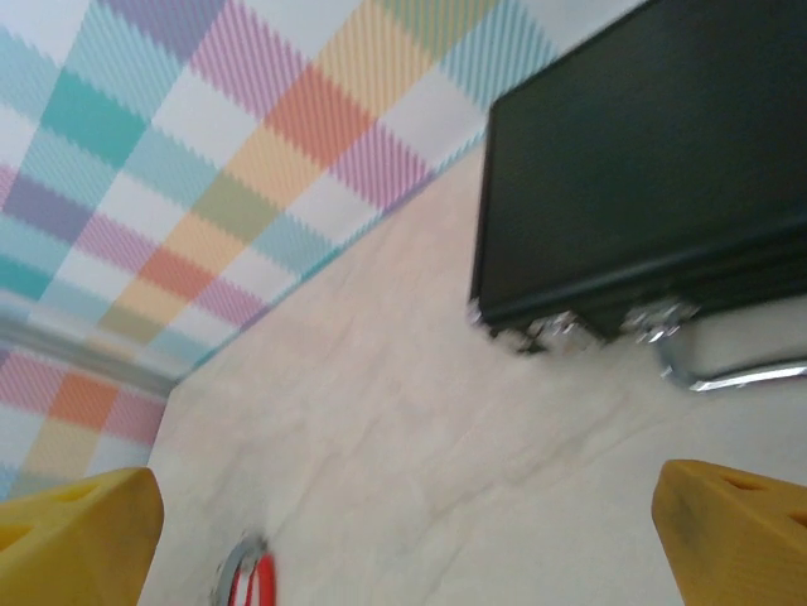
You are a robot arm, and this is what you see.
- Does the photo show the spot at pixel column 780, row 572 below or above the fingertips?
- below
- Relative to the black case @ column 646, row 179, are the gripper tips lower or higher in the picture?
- lower
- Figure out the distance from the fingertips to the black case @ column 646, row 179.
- 0.221m
